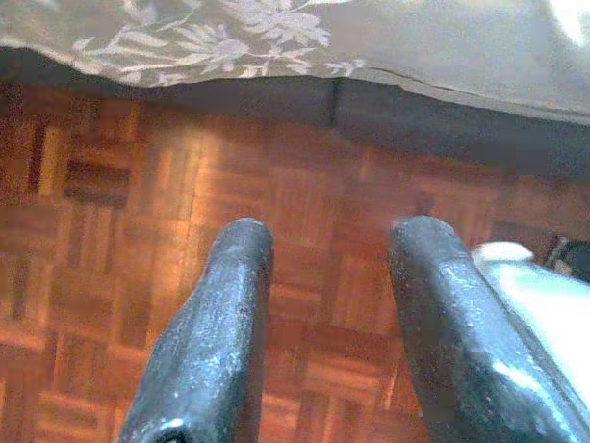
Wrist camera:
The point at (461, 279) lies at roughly 6.9 cm from the camera.
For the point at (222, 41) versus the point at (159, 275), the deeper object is the point at (159, 275).
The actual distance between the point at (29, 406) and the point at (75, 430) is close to 11.8 cm.
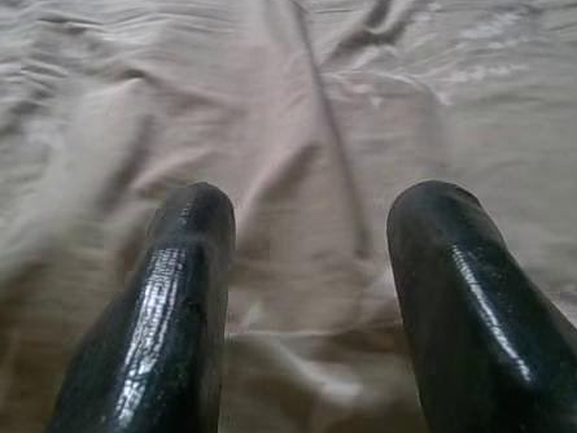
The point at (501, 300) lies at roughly 6.6 cm from the camera.
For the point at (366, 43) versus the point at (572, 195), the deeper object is the point at (366, 43).
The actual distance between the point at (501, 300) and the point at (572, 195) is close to 29.5 cm.
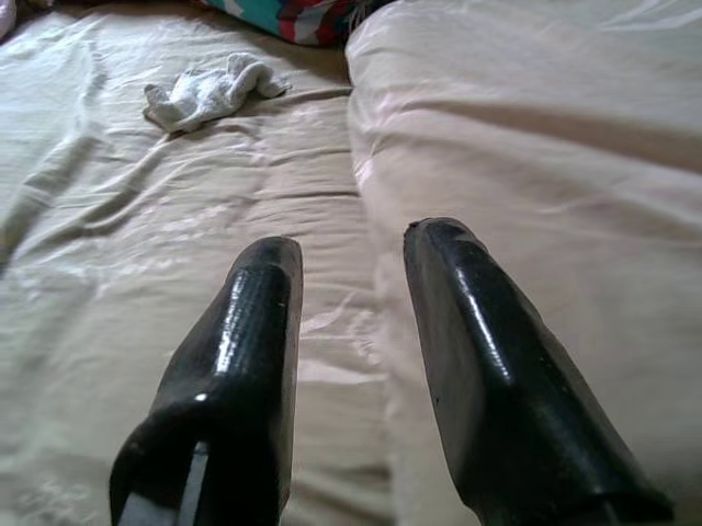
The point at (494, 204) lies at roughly 23.3 cm from the camera.
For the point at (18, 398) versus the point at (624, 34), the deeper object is the point at (624, 34).
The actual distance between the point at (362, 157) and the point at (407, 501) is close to 26.2 cm.
